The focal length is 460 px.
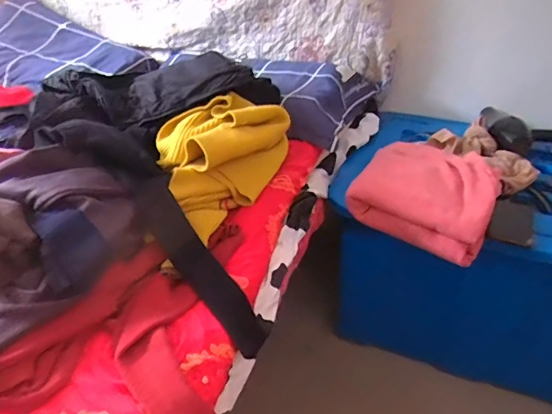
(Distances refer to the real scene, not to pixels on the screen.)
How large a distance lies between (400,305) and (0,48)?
1.393 meters

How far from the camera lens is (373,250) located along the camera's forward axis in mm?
1091

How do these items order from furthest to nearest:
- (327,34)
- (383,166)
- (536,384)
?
(327,34) → (536,384) → (383,166)

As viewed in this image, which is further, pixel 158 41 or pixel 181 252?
pixel 158 41

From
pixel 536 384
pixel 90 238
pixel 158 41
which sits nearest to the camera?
pixel 90 238

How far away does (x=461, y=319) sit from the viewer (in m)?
1.103

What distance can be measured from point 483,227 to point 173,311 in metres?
0.589

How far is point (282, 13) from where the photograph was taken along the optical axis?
1.290m

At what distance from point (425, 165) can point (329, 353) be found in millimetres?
544

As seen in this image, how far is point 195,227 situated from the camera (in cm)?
79.4

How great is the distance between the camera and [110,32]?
1.509 metres

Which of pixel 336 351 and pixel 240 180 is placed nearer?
pixel 240 180

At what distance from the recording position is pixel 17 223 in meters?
0.644

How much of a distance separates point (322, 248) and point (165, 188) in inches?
19.47

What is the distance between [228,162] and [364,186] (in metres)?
0.276

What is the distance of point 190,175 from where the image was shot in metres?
0.812

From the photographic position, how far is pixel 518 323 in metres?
1.042

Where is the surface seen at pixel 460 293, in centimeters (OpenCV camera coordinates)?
(40.9, 19.3, 105.4)

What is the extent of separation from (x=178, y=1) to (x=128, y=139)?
0.711 m

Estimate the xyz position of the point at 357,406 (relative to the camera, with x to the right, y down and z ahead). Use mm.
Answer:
(204, 501, 1173)

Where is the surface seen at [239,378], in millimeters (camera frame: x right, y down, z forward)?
(-54, 253, 676)

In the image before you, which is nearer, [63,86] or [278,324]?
[63,86]

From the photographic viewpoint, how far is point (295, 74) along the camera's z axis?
124.2 cm
